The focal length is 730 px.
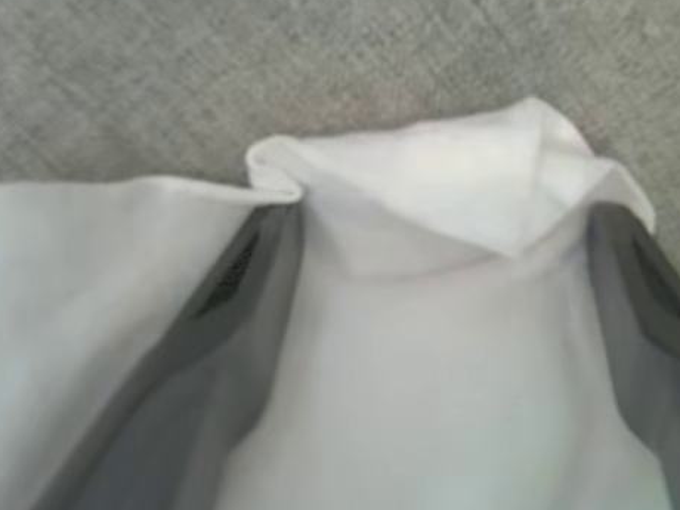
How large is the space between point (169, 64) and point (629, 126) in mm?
51

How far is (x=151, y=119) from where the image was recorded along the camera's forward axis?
8.3 centimetres

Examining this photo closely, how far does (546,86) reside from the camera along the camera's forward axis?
7.6 centimetres

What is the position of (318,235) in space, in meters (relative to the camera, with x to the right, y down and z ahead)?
(-0.003, -0.003, 0.092)

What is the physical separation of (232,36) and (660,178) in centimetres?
5.0

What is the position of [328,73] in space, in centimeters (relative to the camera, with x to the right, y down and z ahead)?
(-0.1, -2.0, 7.8)

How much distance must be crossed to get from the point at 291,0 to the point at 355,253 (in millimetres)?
32

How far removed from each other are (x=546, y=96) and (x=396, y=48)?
17mm

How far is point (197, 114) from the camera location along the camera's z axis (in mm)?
82

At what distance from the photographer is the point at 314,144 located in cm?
8.2

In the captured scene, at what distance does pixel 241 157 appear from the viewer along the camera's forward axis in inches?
3.33

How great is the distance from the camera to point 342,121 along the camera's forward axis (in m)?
0.081

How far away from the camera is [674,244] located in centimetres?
8.3

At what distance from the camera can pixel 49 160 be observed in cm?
8.8

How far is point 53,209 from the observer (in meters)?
0.090

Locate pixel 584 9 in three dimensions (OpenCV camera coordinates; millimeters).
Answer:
(25, -26, 72)
